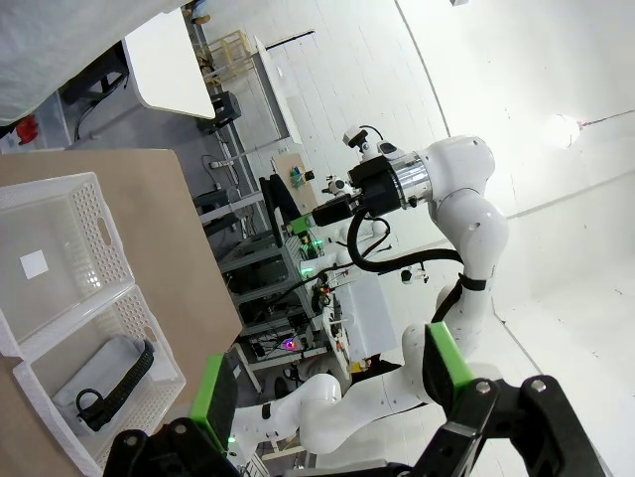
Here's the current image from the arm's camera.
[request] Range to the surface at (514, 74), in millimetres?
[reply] 3498 millimetres.
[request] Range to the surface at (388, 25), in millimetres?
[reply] 3566 millimetres.
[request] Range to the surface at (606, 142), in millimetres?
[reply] 3500 millimetres.
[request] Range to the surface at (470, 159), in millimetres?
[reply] 534 millimetres.
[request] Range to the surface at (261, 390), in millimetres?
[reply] 2983 millimetres.
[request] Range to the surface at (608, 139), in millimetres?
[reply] 3478 millimetres.
